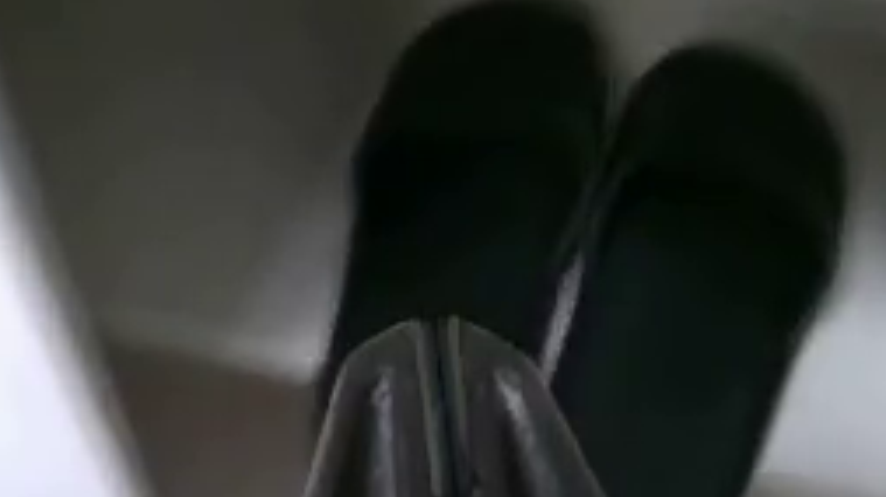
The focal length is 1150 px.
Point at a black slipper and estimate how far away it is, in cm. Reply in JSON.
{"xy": [705, 274], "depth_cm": 44.4}
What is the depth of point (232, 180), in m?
0.493
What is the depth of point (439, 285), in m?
0.454
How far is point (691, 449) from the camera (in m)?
0.421
